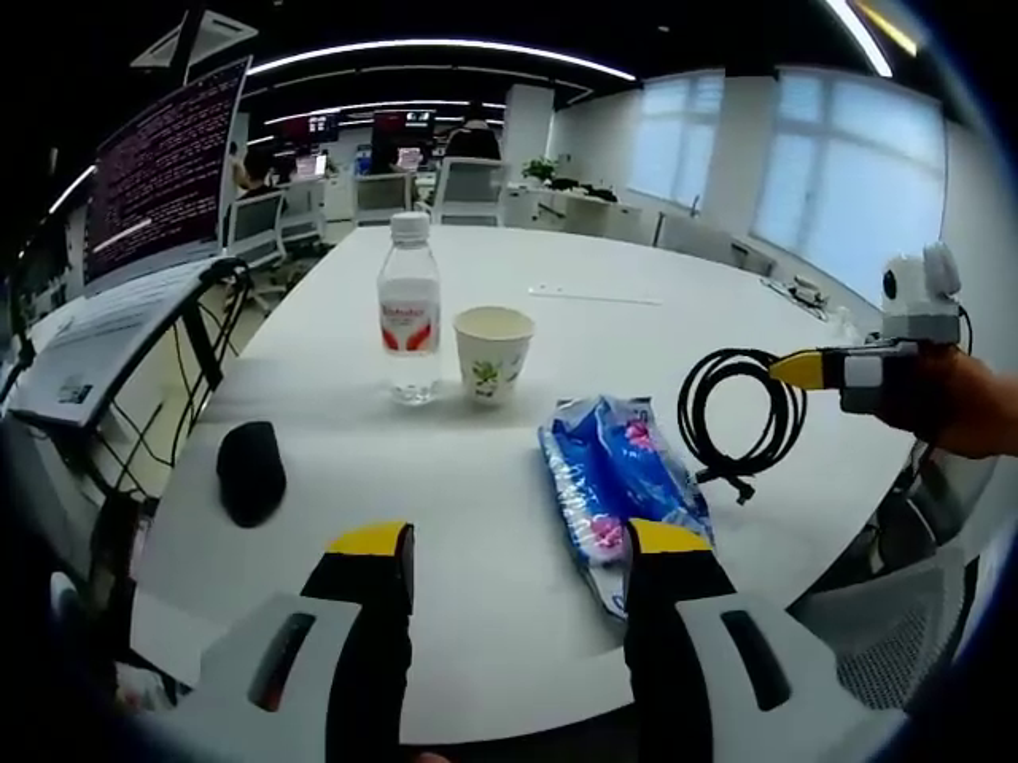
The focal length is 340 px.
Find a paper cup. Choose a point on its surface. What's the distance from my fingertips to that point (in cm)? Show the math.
Where the fingertips would meet: at (512, 508), depth ≈ 12.4 cm
Paper cup: at (495, 353), depth ≈ 28.9 cm
Forward = object depth - fingertip depth = 28.9 - 12.4 = 16.5 cm
Right of the fingertips ≈ -1.8 cm
Down from the fingertips ≈ -7.2 cm
Total distance = √(forward² + right² + down²) = √(16.5² + (-1.8)² + (-7.2)²) = 18.1 cm
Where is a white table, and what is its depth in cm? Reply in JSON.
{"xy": [525, 573], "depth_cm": 19.8}
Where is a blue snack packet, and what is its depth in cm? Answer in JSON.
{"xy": [617, 487], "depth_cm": 23.0}
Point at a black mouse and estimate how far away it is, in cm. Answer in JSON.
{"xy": [250, 472], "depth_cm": 19.7}
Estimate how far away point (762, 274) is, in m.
2.00
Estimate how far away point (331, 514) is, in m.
0.21
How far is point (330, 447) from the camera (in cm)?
25.9
